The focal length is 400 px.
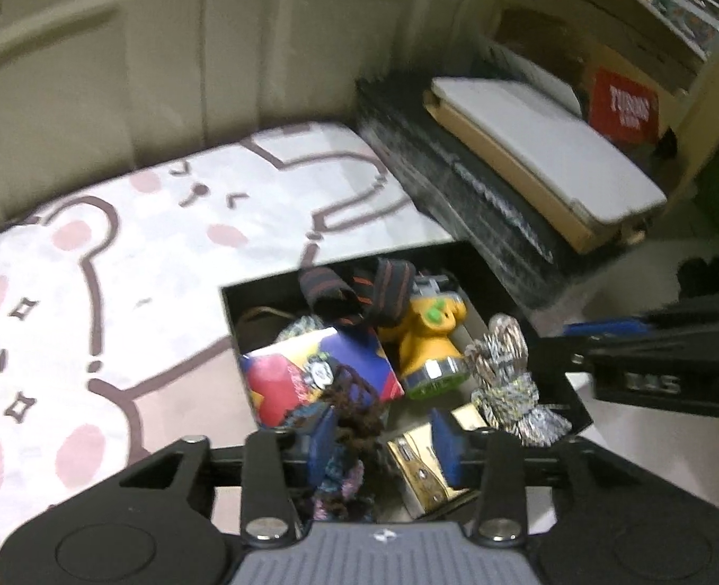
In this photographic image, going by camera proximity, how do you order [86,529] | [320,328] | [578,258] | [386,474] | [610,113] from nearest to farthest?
1. [86,529]
2. [386,474]
3. [320,328]
4. [578,258]
5. [610,113]

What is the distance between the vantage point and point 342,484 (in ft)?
0.610

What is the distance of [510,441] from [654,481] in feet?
0.129

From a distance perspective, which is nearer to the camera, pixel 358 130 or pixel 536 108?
pixel 536 108

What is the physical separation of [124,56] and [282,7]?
178 millimetres

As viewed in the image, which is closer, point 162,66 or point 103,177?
point 162,66

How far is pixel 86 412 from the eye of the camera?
0.232 m

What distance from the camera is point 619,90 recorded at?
453 mm

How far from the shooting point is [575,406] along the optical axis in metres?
0.235

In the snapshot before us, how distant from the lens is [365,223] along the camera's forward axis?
399 millimetres

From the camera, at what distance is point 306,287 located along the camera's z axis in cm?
25.2

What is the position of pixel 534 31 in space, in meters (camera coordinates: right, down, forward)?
(0.290, -0.459, 0.522)

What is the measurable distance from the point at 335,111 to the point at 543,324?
390 millimetres

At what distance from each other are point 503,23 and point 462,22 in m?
0.089

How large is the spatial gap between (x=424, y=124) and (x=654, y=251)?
0.786 metres

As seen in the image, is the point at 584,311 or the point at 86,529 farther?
the point at 584,311

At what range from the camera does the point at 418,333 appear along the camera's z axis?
0.268 meters

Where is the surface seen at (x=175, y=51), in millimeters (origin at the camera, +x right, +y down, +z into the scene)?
(-199, -260, 331)

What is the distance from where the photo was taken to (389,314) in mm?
232

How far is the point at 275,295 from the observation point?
267 mm

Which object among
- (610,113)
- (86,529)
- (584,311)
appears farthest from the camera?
(584,311)

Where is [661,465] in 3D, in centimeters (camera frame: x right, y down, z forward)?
(48.3, 27.0, 45.1)

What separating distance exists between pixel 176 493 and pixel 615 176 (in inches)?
17.57
